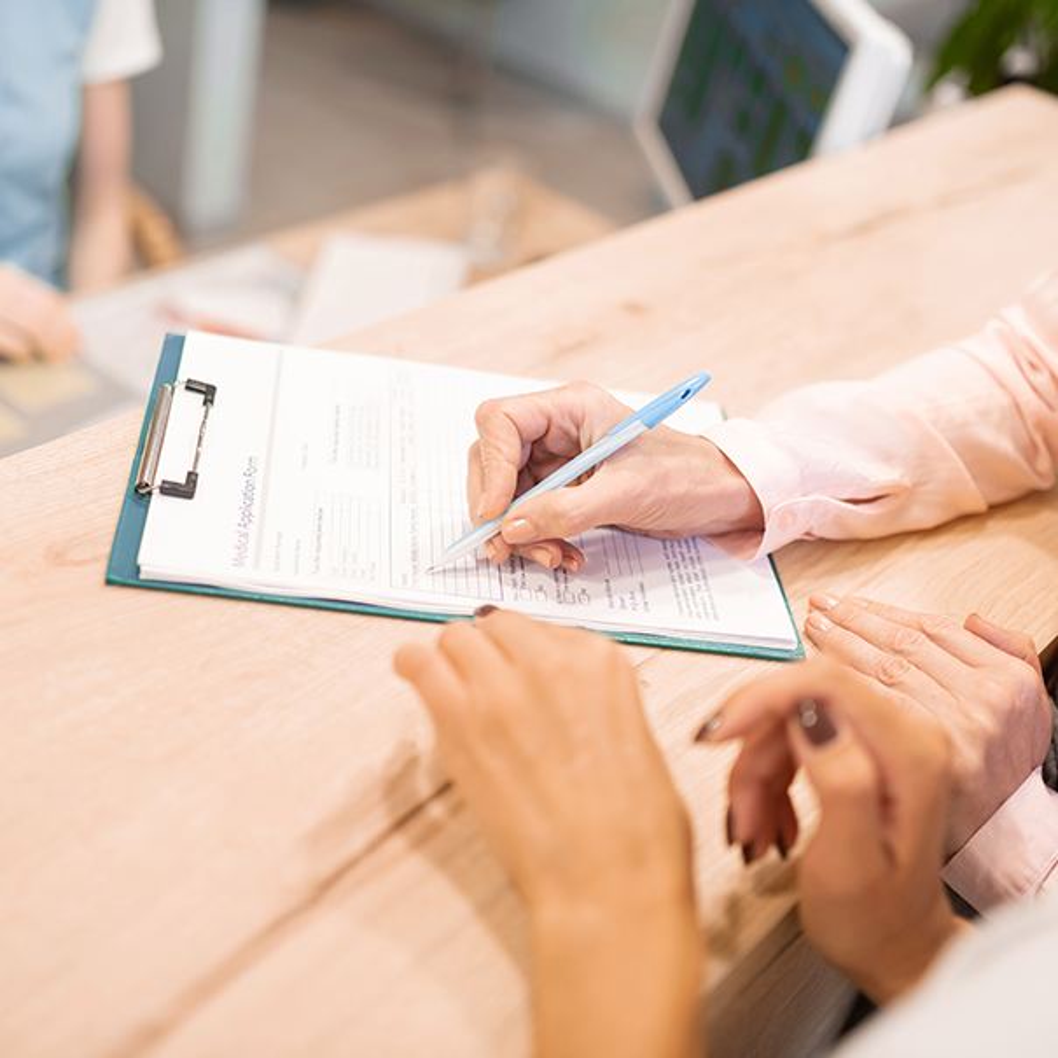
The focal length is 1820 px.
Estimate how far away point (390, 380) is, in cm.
85.4
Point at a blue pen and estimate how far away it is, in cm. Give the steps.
Position in the image: (581, 462)
Edge pixels: (427, 570), (707, 375)
Apparent size = sqrt((707 - 427)^2 + (570 - 375)^2) = 341 px
True size ≈ 14.3 cm
Distance = focal length * true size / apparent size = 1820 * 14.3 / 341 = 76.3 cm
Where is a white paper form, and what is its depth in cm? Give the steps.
Position in the image: (403, 502)
Edge pixels: (172, 434), (786, 612)
Apparent size = sqrt((786 - 172)^2 + (612 - 434)^2) = 639 px
True size ≈ 27.3 cm
Distance = focal length * true size / apparent size = 1820 * 27.3 / 639 = 77.8 cm
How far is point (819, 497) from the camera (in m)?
0.819
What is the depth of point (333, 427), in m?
0.813
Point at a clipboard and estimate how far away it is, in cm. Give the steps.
Position in the image: (186, 492)
Edge pixels: (133, 476), (794, 660)
Apparent size = sqrt((794 - 133)^2 + (660 - 476)^2) = 686 px
True size ≈ 28.4 cm
Distance = focal length * true size / apparent size = 1820 * 28.4 / 686 = 75.3 cm
